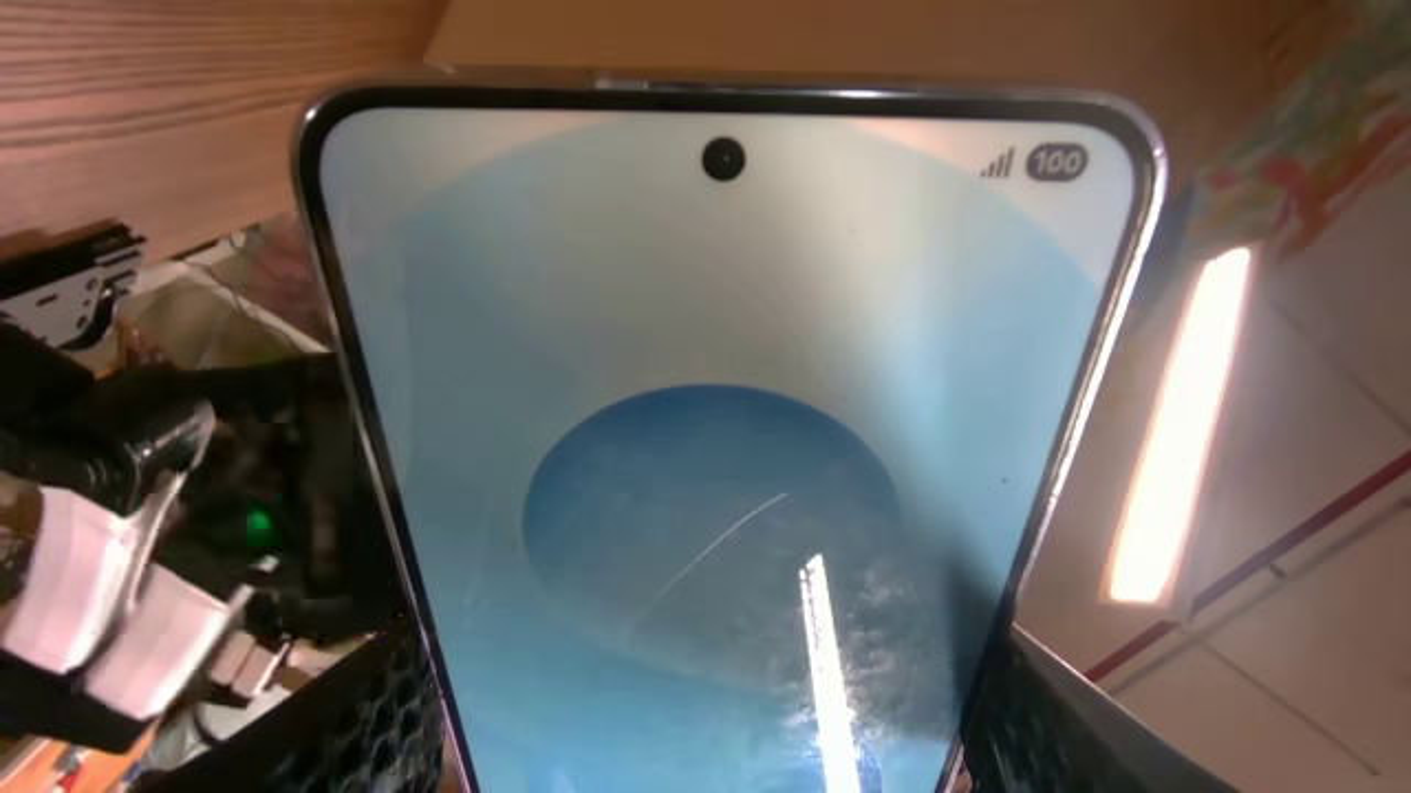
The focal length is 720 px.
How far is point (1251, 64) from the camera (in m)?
0.669
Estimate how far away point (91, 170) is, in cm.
46.4
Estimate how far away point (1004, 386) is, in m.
0.070
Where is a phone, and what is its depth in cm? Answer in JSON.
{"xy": [728, 309], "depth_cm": 6.7}
